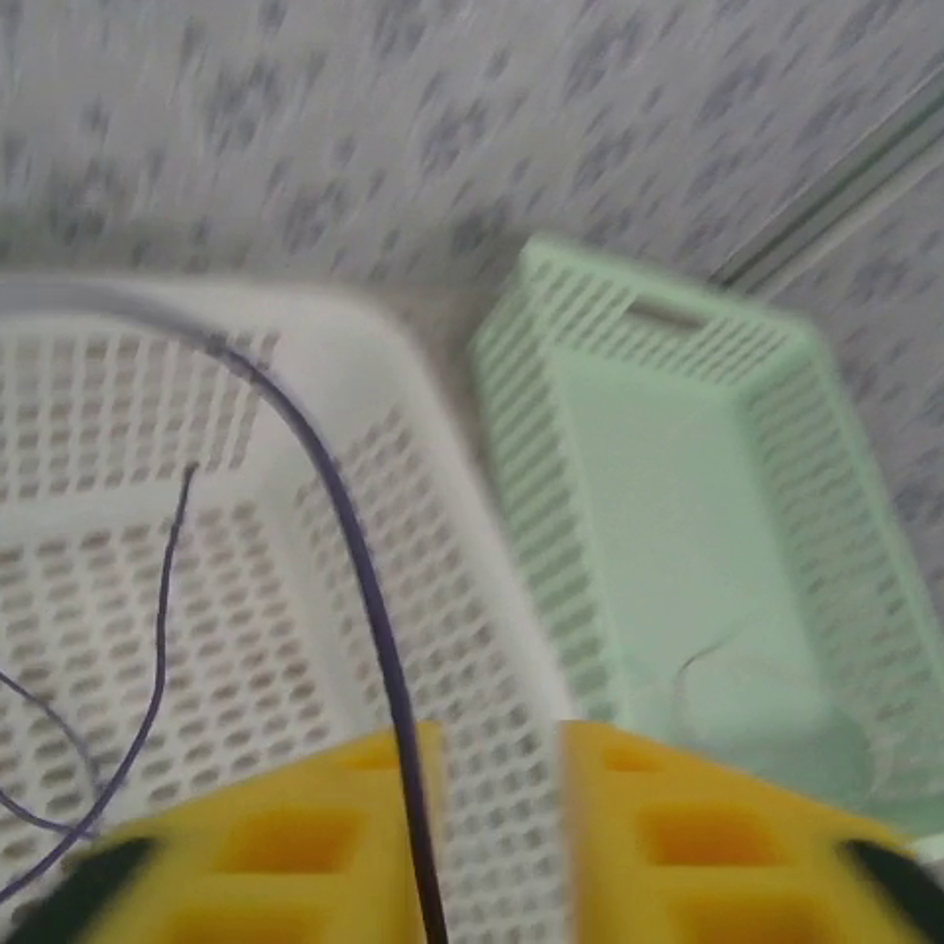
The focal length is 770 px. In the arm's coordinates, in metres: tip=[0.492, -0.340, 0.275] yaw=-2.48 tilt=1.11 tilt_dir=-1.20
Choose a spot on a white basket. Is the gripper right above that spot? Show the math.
White basket: pixel (20, 451)
Spot straight below the gripper: (149, 904)
Offset right in the image ≈ -0.085 m
Offset up in the image ≈ 0.138 m
Image right, in the arm's axes = (cos(yaw), sin(yaw)) = (cos(-2.48), sin(-2.48)) = (-0.789, -0.614)
Image up, in the arm's axes = (-sin(yaw), cos(yaw)) = (0.614, -0.789)
Move = offset right × image right + offset up × image up = -0.085 × (-0.789, -0.614) + 0.138 × (0.614, -0.789) = (0.152, -0.057) m
Target = tip + move = (0.492, -0.340) + (0.152, -0.057) = (0.644, -0.397) m
Distance to move = √(0.152² + (-0.057)²) = 0.162 m
Lined up (within 0.02 m)? 0.162 ≥ 0.02, so no
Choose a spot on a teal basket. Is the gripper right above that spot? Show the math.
Teal basket: pixel (720, 571)
Spot straight below the gripper: (149, 904)
Offset right in the image ≈ 0.309 m
Offset up in the image ≈ 0.204 m
Image right, in the arm's axes = (cos(yaw), sin(yaw)) = (cos(-2.48), sin(-2.48)) = (-0.789, -0.614)
Image up, in the arm's axes = (-sin(yaw), cos(yaw)) = (0.614, -0.789)
Move = offset right × image right + offset up × image up = 0.309 × (-0.789, -0.614) + 0.204 × (0.614, -0.789) = (-0.119, -0.351) m
Target = tip + move = (0.492, -0.340) + (-0.119, -0.351) = (0.373, -0.691) m
Distance to move = √((-0.119)² + (-0.351)²) = 0.371 m
Lined up (within 0.02 m)? 0.371 ≥ 0.02, so no
